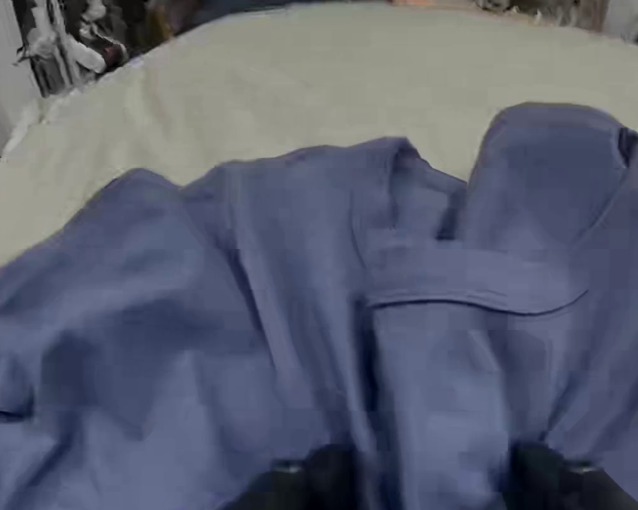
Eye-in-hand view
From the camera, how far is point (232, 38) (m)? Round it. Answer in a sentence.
Point (232, 38) has a depth from the camera of 0.51 meters.
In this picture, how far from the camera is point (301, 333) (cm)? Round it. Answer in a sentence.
Point (301, 333) appears at a camera distance of 15 centimeters.
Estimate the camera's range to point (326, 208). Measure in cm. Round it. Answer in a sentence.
Measured from the camera, point (326, 208) is 17 centimeters away.
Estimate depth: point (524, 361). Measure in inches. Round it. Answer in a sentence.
Point (524, 361) sits 5 inches from the camera.
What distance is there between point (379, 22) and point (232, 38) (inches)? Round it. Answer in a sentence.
The distance from point (379, 22) to point (232, 38) is 9 inches.
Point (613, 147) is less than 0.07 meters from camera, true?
no
